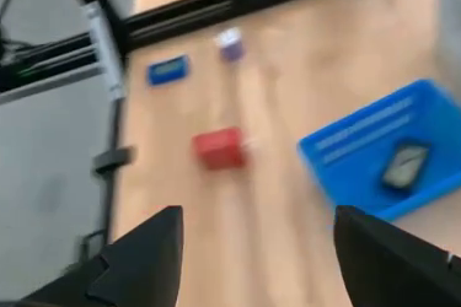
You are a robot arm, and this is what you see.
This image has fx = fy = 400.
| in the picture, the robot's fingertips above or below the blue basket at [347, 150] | below |
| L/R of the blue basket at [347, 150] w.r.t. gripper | right |
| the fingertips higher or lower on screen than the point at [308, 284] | higher |
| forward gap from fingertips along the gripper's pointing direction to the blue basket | 319 millimeters |
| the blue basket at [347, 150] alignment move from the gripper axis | right: 132 millimeters; down: 97 millimeters |
